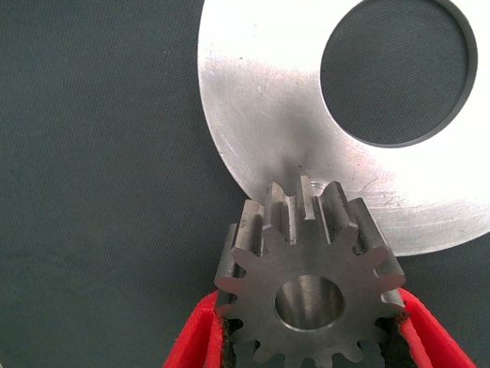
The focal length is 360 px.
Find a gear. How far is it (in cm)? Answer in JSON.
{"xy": [310, 273], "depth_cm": 7.5}
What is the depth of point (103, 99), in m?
0.142
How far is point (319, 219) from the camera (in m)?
0.075
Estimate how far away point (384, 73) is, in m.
0.125
